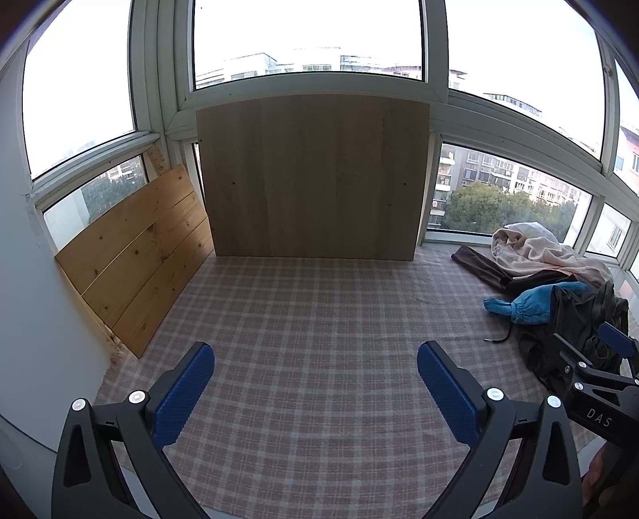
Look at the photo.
is the camera less than 600 mm away from the spot at pixel <400, 462>
(yes/no)
Yes
I need to know: is the spot at pixel <292, 471> nearer the camera than the spot at pixel <273, 244> is? (yes/no)
Yes
Taking depth into account, what's the distance between the spot at pixel <407, 131> and the spot at pixel <400, 462>? [millimeters]
605 mm
Between the spot at pixel <522, 187> and the spot at pixel <151, 210>, which is nearer the lens?
The spot at pixel <151, 210>
Is it the case that the spot at pixel <407, 131> is closer to the camera than the spot at pixel <412, 250>? (yes/no)
Yes
In three-dimensional space, how far apart are the spot at pixel <522, 187> and the spot at pixel <151, 210>? [millimeters]
1046 mm
How much distance lies between the spot at pixel <292, 471> and the spot at pixel <273, 244>, point to point? [millimeters]
501 mm
